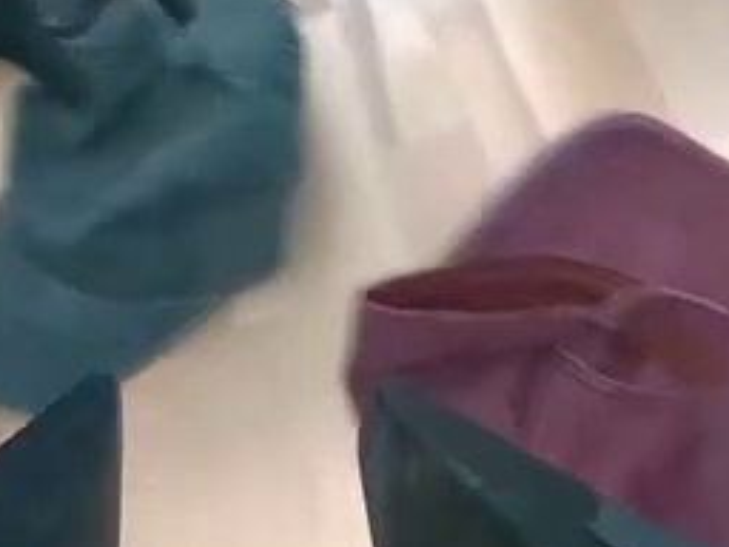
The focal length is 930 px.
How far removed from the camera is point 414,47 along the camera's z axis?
1.883 feet

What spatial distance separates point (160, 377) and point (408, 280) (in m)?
0.154

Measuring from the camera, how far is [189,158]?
45.2cm

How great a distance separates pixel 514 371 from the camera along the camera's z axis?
1.461 ft

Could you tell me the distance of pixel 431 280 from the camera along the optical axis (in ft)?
1.411

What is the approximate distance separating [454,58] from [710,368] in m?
0.234

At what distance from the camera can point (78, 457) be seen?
0.079 metres

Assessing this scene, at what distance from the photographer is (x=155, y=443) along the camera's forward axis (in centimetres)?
47.8

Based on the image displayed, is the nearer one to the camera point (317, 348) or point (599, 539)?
point (599, 539)

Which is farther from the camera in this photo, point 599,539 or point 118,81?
point 118,81

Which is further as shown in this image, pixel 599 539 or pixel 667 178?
pixel 667 178

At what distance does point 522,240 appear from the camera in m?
0.444

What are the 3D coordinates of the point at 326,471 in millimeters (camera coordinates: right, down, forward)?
(-20, 96, 460)

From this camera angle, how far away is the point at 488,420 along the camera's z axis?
44.1 cm

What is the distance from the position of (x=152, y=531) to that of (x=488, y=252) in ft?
0.693

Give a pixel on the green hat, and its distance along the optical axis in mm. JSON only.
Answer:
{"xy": [138, 195], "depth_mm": 455}

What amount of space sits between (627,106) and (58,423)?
48.7 centimetres

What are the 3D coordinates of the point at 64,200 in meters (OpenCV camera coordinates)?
(-0.157, -0.038, 0.473)
